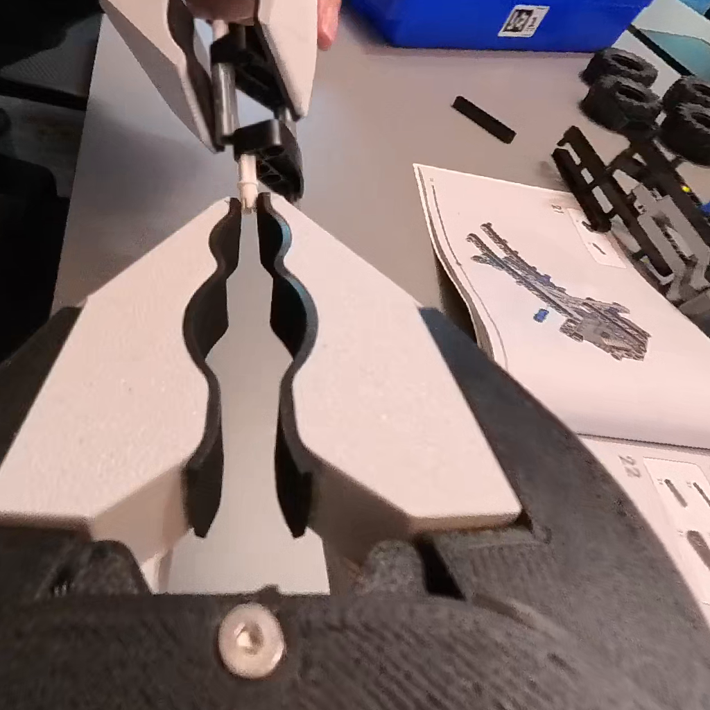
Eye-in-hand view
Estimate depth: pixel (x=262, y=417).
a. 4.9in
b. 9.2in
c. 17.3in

b.

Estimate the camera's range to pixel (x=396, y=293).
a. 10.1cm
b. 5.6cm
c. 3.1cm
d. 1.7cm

a.

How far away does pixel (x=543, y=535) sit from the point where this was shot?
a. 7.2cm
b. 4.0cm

a.

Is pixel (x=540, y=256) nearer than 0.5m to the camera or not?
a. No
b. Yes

b.

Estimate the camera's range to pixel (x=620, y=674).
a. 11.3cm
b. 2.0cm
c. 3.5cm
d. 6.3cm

d.

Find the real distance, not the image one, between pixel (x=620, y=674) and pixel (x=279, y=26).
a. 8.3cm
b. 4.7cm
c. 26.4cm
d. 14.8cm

d.

